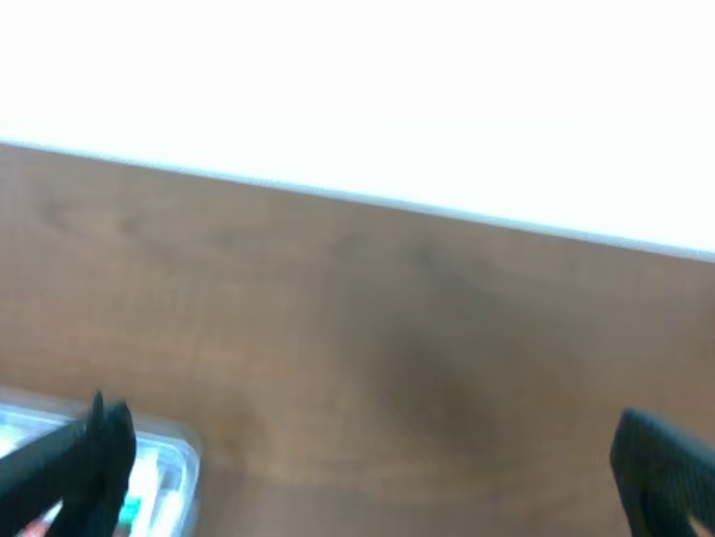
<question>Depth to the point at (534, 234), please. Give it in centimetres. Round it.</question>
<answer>about 59 cm</answer>
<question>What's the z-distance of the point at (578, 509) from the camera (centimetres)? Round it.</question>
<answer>about 40 cm</answer>
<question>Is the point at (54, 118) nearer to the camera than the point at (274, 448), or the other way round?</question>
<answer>the point at (274, 448)</answer>
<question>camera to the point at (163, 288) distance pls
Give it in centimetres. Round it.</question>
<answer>about 50 cm</answer>
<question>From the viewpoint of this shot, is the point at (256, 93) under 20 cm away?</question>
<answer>no</answer>
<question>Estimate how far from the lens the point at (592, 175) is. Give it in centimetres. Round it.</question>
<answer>about 53 cm</answer>
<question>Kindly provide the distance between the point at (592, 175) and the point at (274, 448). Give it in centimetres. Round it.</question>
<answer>about 44 cm</answer>
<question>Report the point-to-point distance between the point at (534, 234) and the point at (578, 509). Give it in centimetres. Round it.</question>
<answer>about 31 cm</answer>
